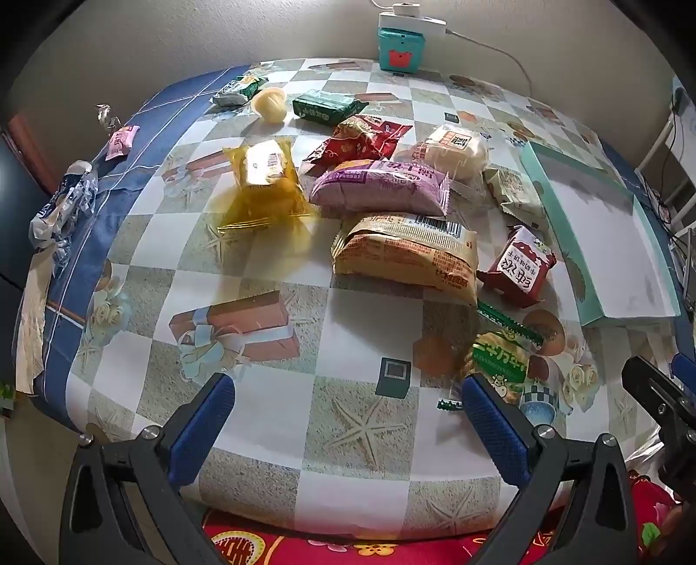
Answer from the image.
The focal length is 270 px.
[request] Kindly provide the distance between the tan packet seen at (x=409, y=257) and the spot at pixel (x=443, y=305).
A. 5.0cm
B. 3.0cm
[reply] A
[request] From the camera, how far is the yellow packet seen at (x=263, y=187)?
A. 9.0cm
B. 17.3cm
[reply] B
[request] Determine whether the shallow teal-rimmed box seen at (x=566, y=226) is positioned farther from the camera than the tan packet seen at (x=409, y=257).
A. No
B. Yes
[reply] B
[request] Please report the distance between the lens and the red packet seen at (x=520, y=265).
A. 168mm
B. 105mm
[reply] A
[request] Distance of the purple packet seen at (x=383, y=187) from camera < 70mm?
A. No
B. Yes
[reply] A
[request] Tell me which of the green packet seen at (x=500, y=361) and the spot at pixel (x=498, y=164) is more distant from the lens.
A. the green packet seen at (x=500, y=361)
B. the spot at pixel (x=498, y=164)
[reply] B
